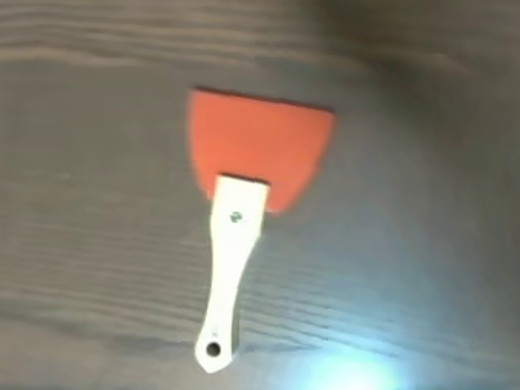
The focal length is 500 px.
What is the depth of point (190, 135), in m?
0.34
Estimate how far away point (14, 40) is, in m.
0.36
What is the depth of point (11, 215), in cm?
37.3
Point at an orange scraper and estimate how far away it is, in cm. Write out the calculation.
Position in the image: (260, 138)
Edge pixels: (220, 369), (263, 99)
Apparent size = sqrt((263 - 220)**2 + (369 - 99)**2) = 273 px
Physical size ~ 17.9 cm
Distance from the camera = focal length * physical size / apparent size = 500 * 17.9 / 273 = 32.8 cm
